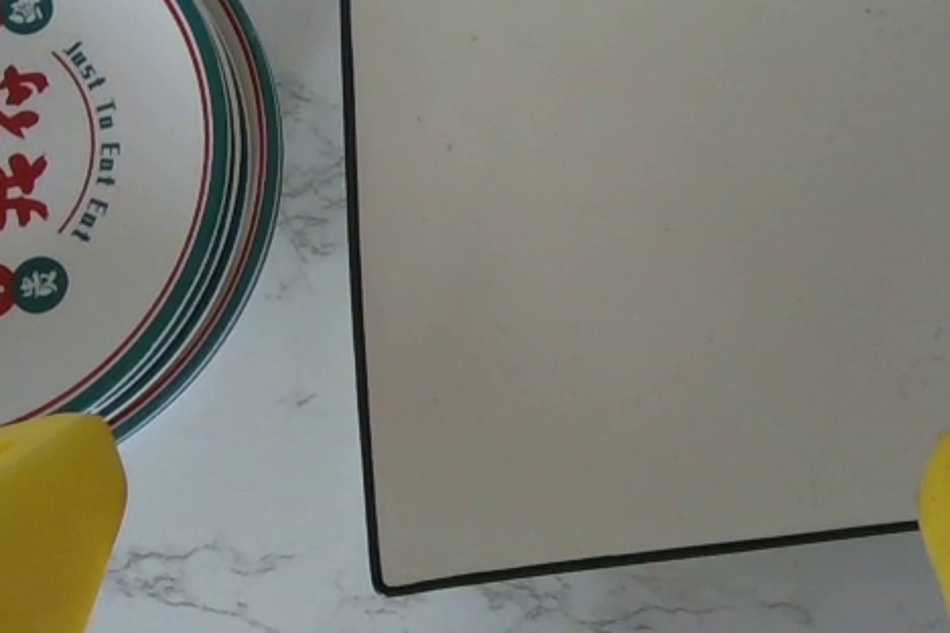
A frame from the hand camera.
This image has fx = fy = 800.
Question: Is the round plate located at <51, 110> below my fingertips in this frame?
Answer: No.

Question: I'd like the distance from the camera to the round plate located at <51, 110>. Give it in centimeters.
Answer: Estimated at 23.8 centimeters.

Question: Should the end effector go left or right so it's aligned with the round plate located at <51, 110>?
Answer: It's left for the round plate located at <51, 110>.

